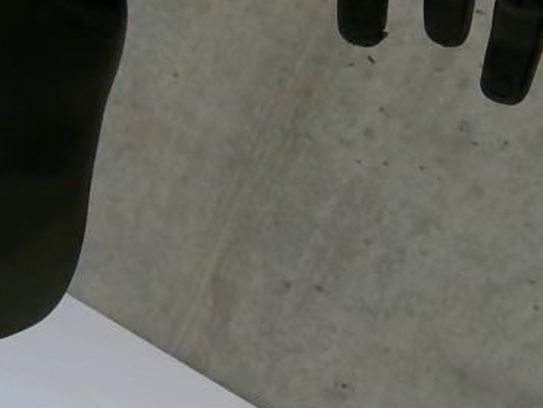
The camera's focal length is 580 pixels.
**Depth to the spot at pixel column 158, row 242, please.
1) 74.1 centimetres 2) 153.6 centimetres**
1) 74.1 centimetres

**Distance, the spot at pixel column 455, row 205 to the spot at pixel column 246, row 68?
1) 62.3 centimetres 2) 134.5 centimetres 3) 28.9 centimetres 4) 290.3 centimetres**
3) 28.9 centimetres

**Checking: how far is the spot at pixel column 125, row 195 from the spot at pixel column 464, row 108?
1) 42.4 centimetres 2) 80.4 centimetres**
1) 42.4 centimetres

**How far is the spot at pixel column 328, row 87 from where the picture was taken?
1) 66.2 centimetres 2) 35.8 centimetres**
1) 66.2 centimetres

**Can you tell how far the spot at pixel column 455, row 205 is from the camera?
1) 30.6 centimetres 2) 61.4 centimetres**
2) 61.4 centimetres

**How far from the camera would you say the spot at pixel column 286, row 131 is?
1) 68.0 centimetres 2) 36.3 centimetres 3) 19.4 centimetres**
1) 68.0 centimetres

